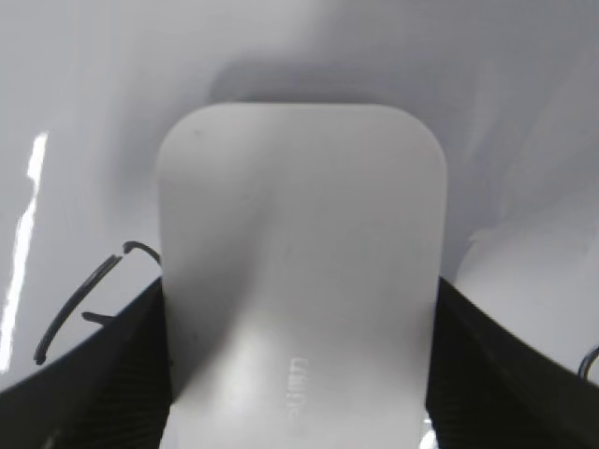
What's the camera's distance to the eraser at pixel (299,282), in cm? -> 9.9 centimeters
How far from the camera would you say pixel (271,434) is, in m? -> 0.105 meters
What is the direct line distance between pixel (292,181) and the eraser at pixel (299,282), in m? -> 0.022 meters
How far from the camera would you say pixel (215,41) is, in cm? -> 12.6 centimeters
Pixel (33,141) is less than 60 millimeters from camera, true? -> Nope
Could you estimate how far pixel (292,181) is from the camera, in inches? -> 3.7 inches
